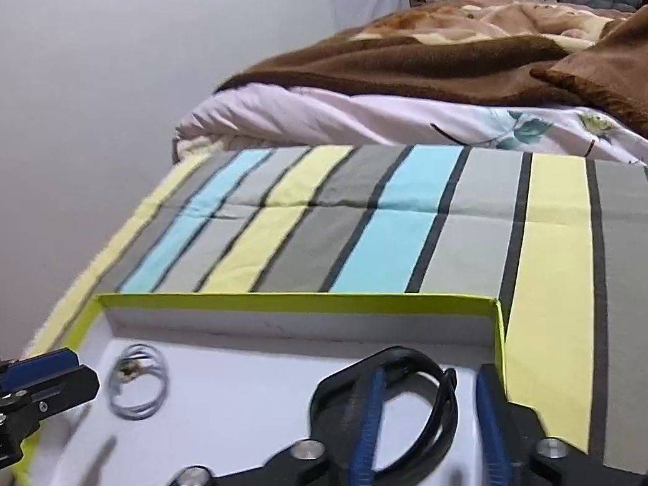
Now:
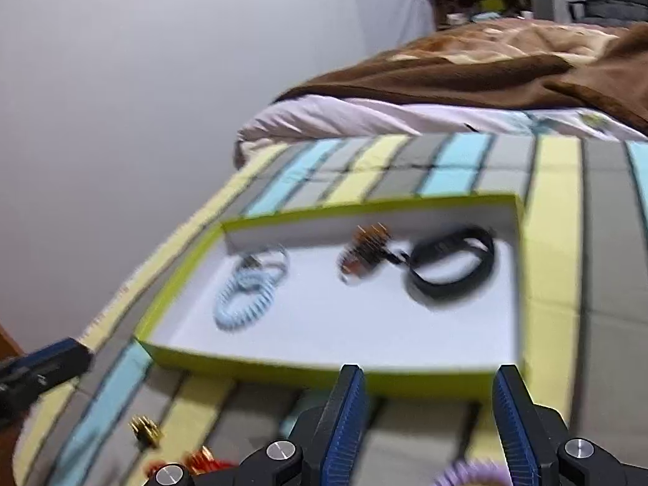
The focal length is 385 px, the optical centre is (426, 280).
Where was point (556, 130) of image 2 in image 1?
[549, 138]
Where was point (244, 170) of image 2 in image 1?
[159, 188]
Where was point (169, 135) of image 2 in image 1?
[116, 129]
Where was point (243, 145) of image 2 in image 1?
[179, 145]
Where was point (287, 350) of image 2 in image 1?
out of view
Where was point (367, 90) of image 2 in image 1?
[317, 77]
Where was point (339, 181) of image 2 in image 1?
[252, 221]
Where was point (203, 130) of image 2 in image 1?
[153, 120]
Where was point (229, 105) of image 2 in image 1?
[181, 92]
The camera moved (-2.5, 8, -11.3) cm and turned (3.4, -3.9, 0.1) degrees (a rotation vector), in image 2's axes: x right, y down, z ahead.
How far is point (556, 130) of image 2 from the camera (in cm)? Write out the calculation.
Match in image 1: (549, 138)
Lens distortion: too large to triangulate
Estimated depth ≈ 51.5 cm
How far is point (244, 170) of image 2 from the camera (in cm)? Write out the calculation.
Match in image 1: (159, 188)
Lens distortion: too large to triangulate
Estimated depth ≈ 50.1 cm
